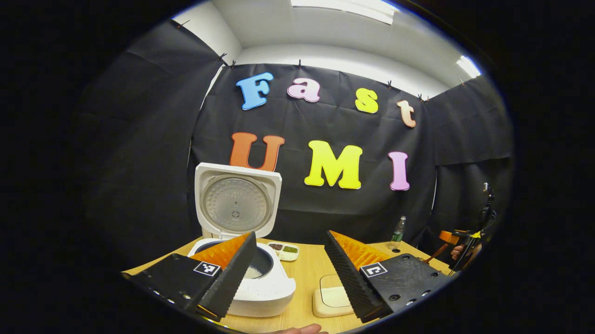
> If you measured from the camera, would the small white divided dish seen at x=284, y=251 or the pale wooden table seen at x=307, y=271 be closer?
The pale wooden table is in front.
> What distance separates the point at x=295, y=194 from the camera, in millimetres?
777 mm.
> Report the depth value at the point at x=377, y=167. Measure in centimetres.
The camera is 79.5 cm from the point at x=377, y=167.
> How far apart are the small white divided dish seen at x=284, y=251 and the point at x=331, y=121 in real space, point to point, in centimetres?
About 80.7 cm apart.
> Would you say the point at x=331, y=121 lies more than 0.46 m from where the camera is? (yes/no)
Yes
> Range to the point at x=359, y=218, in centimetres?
76.5 cm from the camera.
